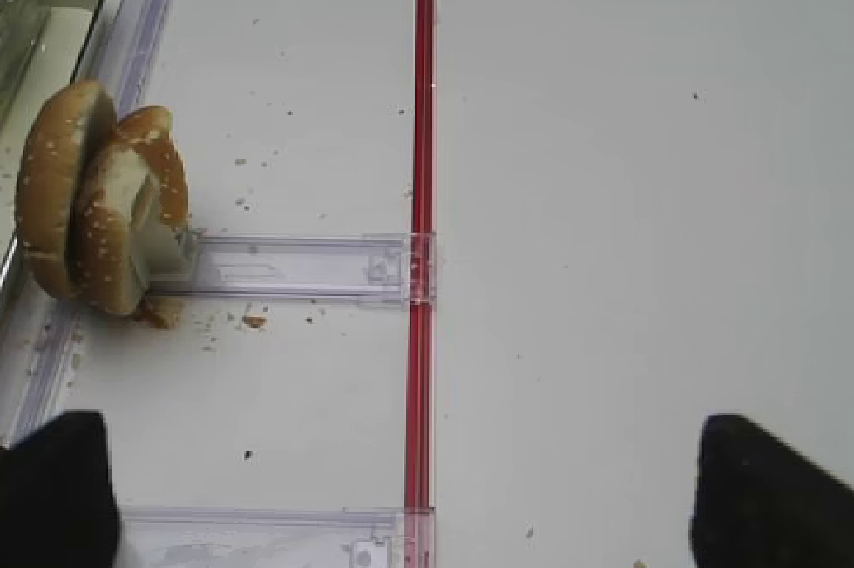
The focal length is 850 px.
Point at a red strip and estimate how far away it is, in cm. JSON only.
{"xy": [419, 401], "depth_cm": 36.9}
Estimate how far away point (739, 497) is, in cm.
10.5
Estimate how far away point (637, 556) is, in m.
0.33
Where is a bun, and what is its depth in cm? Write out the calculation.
Location: (74, 126)
Endpoints: (38, 280), (81, 83)
Size in pixels = sqrt((81 - 38)^2 + (280 - 83)^2) = 202 px
Actual size: about 8.0 cm
Depth = focal length * actual size / size in pixels = 850 * 8.0 / 202 = 33.7 cm
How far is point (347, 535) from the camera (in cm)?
33.4
